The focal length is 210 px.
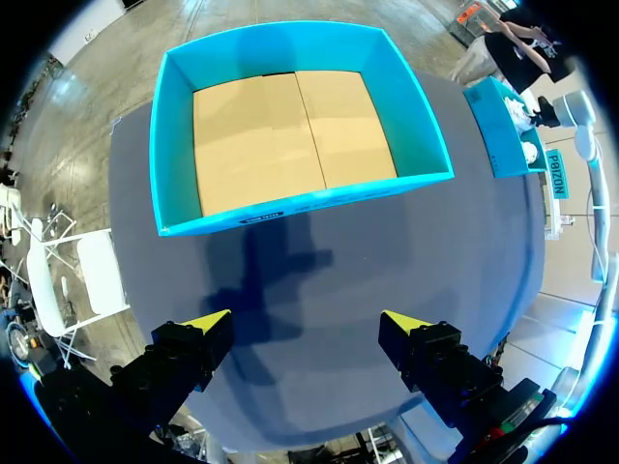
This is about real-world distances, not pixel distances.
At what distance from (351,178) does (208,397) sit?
0.565m

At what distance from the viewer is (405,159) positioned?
0.311m

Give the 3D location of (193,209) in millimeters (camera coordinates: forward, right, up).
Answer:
(274, -172, 41)

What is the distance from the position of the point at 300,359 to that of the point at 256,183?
332mm

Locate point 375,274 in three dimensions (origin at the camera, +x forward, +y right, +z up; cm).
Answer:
(35.8, 12.5, -6.9)

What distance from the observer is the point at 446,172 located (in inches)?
8.61

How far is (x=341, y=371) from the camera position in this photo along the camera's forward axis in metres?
0.358

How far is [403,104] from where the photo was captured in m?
0.259

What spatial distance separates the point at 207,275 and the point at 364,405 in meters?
0.483

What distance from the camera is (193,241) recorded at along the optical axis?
0.310 metres

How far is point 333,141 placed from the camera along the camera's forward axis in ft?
1.096

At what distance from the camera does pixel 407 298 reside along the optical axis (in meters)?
0.371

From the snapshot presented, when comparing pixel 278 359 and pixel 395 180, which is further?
pixel 278 359

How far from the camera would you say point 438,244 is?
0.378 m

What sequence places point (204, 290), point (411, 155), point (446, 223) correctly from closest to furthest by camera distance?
1. point (411, 155)
2. point (204, 290)
3. point (446, 223)

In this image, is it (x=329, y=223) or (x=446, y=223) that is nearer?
(x=329, y=223)

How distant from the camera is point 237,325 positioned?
326mm

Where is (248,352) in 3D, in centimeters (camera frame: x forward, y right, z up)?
(33.0, -11.2, -21.8)

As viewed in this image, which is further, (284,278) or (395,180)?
(284,278)

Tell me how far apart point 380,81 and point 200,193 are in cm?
38.8

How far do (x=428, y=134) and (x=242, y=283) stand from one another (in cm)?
37.7

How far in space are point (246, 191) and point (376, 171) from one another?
0.233 m

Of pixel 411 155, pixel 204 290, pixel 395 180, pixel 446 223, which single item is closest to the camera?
pixel 395 180
